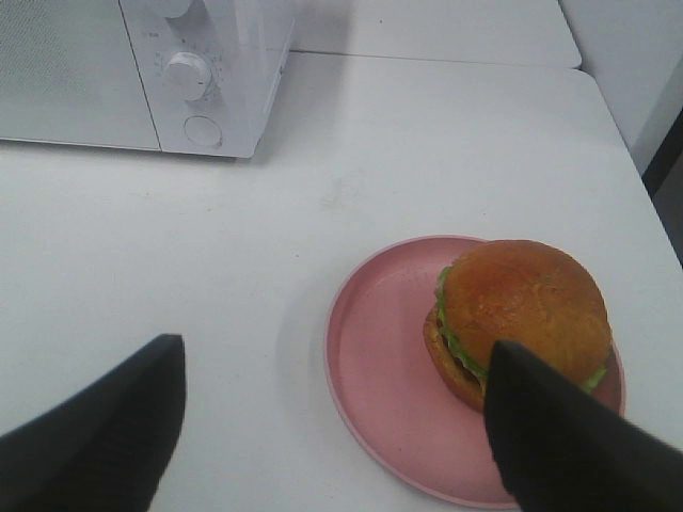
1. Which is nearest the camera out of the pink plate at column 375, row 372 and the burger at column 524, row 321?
The burger is in front.
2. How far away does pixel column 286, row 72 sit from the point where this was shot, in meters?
0.66 meters, roughly.
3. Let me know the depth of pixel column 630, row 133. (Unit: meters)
Pixel column 630, row 133 sits about 0.58 meters away.
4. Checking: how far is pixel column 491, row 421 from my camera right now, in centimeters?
Its depth is about 12 centimeters.
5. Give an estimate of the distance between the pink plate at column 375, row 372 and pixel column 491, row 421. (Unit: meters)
That's roughly 0.26 meters.
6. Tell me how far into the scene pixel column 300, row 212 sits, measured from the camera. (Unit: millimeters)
Estimated at 495 millimeters.
